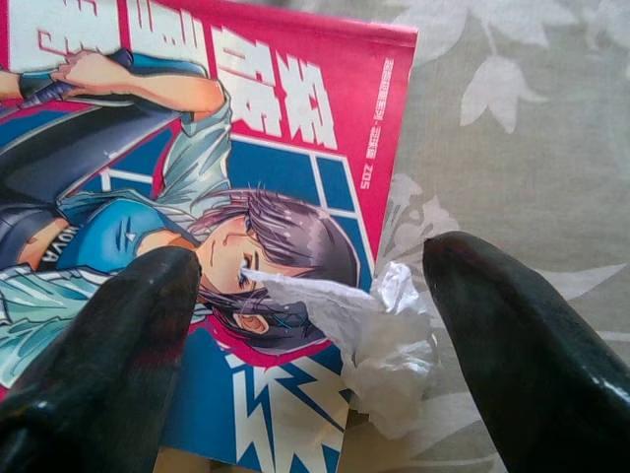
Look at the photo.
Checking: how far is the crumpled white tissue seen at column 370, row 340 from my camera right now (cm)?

Around 10.7 cm

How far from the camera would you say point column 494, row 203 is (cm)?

Around 14.5 cm

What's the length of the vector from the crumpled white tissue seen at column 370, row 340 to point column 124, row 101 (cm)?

Around 11.6 cm

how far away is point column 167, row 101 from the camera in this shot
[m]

Around 0.138 m

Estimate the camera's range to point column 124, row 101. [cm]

Around 13.9 cm

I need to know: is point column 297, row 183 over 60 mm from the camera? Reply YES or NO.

YES

